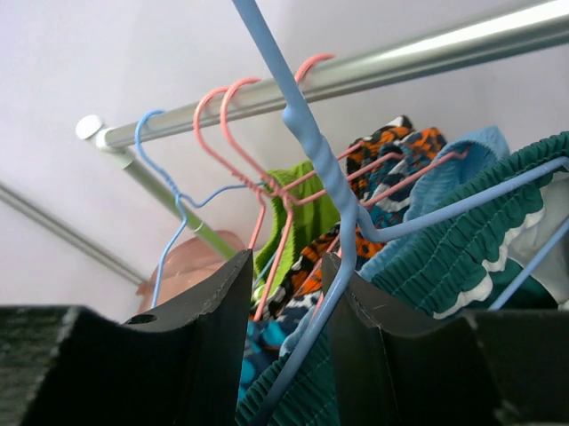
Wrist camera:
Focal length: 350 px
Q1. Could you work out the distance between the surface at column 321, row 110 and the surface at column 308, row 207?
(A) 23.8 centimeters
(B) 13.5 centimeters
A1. A

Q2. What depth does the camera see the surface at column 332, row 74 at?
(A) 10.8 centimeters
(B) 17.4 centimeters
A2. B

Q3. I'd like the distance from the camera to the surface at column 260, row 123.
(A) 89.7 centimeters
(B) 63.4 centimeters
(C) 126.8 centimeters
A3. B

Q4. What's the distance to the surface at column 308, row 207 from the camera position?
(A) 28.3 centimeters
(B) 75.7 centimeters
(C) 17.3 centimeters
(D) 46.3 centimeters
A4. D

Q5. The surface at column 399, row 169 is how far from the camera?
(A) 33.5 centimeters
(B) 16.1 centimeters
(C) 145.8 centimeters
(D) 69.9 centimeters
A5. A

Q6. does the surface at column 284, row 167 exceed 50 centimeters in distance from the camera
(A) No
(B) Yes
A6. B

